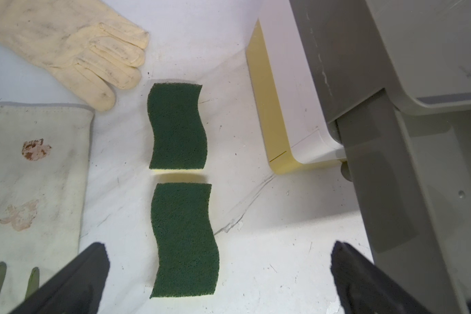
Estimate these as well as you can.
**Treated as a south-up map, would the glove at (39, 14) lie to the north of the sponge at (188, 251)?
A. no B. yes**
A

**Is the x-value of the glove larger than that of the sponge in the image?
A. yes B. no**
B

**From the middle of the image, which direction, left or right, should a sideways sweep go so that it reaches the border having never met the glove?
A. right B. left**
A

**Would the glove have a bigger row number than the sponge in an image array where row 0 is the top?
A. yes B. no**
B

